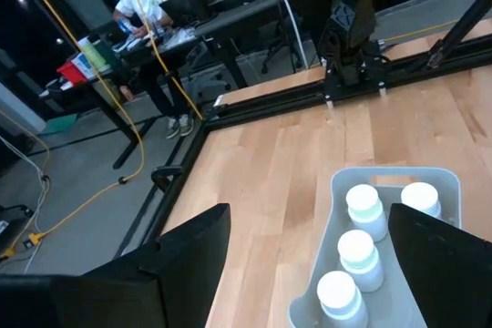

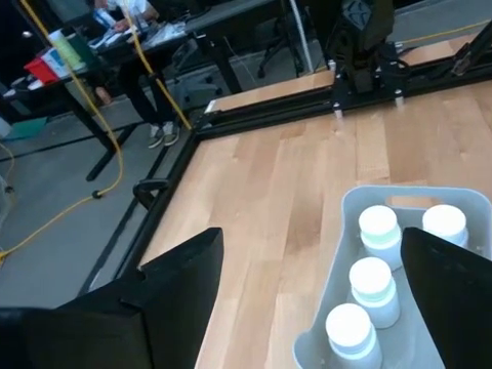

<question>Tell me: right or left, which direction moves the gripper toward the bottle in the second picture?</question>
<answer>right</answer>
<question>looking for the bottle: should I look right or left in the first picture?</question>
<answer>right</answer>
